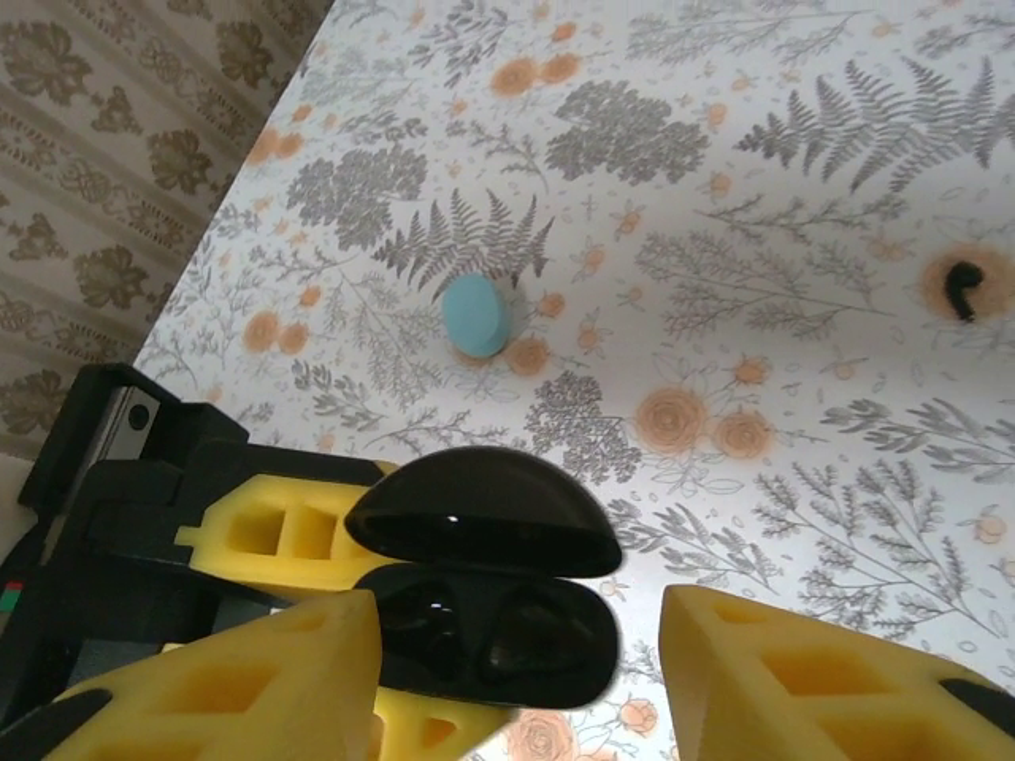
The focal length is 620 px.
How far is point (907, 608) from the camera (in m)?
0.294
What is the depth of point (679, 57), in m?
0.456
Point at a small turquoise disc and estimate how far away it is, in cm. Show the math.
Pixel: (478, 311)
Endpoints: (462, 277), (488, 355)
Span in the image = √((488 - 462)² + (355 - 277)²) = 82 px
Actual span ≈ 6.0 cm
Depth = focal length · actual span / span in the image = 620 · 6.0 / 82 = 45.4 cm
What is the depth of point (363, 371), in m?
0.476
